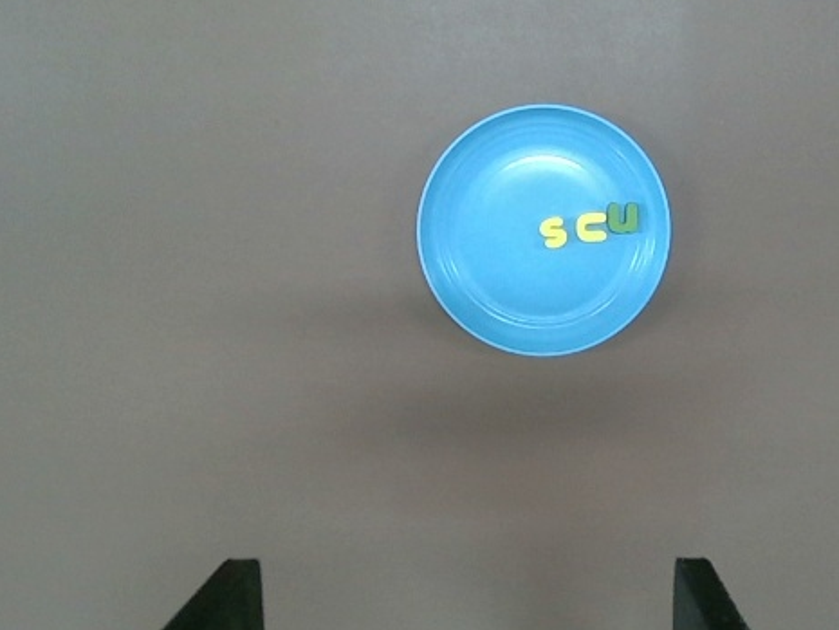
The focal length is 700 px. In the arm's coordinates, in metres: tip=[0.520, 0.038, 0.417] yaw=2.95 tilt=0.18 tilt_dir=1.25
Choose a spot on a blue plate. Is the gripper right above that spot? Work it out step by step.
Blue plate: at (542, 221)
Going straight down, the gripper lands at: (513, 249)
Offset right in the image ≈ 0.023 m
Offset up in the image ≈ 0.023 m
Image right, in the arm's axes = (cos(yaw), sin(yaw)) = (cos(2.95), sin(2.95)) = (-0.982, 0.190)
Image up, in the arm's axes = (-sin(yaw), cos(yaw)) = (-0.190, -0.982)
Move = offset right × image right + offset up × image up = 0.023 × (-0.982, 0.190) + 0.023 × (-0.190, -0.982) = (-0.027, -0.018) m
Goal = tip + move = (0.520, 0.038) + (-0.027, -0.018) = (0.493, 0.020) m
Distance to move = √((-0.027)² + (-0.018)²) = 0.032 m
Lined up (within 0.02 m)? 0.032 ≥ 0.02, so no
